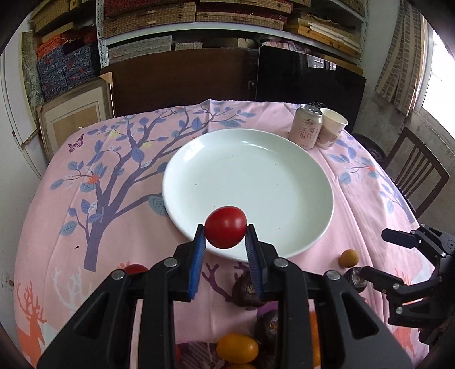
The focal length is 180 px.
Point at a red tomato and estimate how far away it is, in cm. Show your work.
Position in the image: (226, 224)
Endpoints: (204, 227), (246, 227)
Apparent size = 246 - 204 = 42 px
Actual size ≈ 2.7 cm
Depth = focal length × actual size / apparent size = 180 × 2.7 / 42 = 11.6 cm
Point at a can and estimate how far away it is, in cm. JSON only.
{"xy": [307, 123], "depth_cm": 31.2}
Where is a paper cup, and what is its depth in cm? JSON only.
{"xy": [334, 122], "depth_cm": 30.2}
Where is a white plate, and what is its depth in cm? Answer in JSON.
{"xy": [256, 172], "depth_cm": 29.1}
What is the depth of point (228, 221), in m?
0.11
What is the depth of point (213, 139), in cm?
31.3
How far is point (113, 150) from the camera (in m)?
0.32
